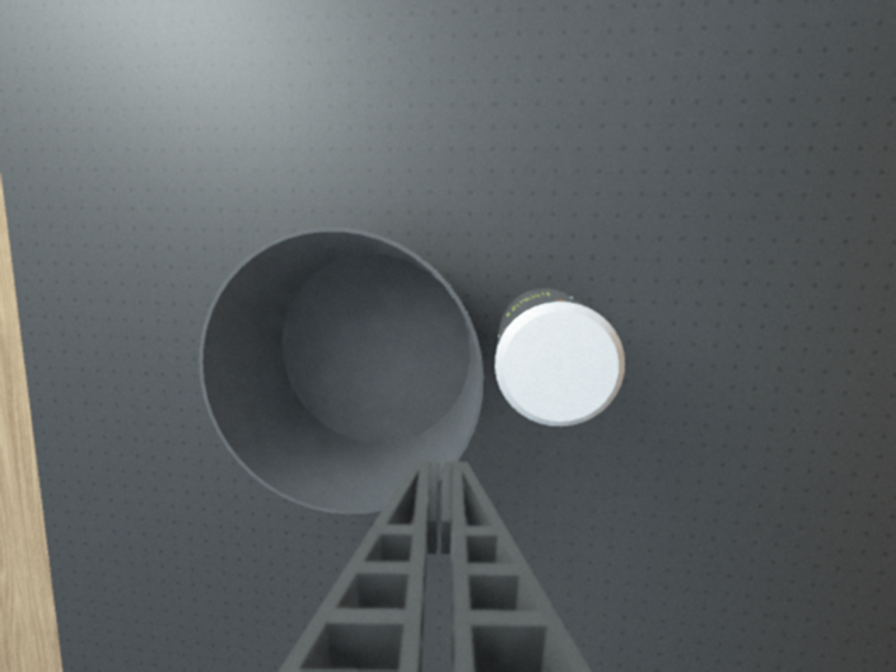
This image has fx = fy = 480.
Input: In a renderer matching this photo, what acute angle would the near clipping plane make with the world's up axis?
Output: 78 degrees
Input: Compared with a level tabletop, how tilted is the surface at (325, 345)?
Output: 0 degrees
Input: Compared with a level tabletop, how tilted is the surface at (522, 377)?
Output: 0 degrees
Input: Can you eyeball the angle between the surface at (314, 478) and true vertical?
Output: 8 degrees
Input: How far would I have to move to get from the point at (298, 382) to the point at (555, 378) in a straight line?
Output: 9 inches
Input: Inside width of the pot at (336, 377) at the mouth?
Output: 7 inches
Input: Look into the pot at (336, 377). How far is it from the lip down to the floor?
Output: 3 inches
